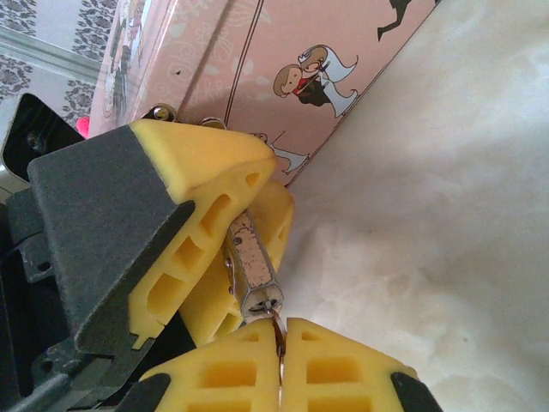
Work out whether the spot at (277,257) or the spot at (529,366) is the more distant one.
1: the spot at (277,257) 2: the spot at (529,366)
1: the spot at (277,257)
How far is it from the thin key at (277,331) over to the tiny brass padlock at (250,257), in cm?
2.0 cm
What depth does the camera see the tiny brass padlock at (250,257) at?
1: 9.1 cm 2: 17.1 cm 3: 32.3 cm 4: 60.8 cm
1: 9.1 cm
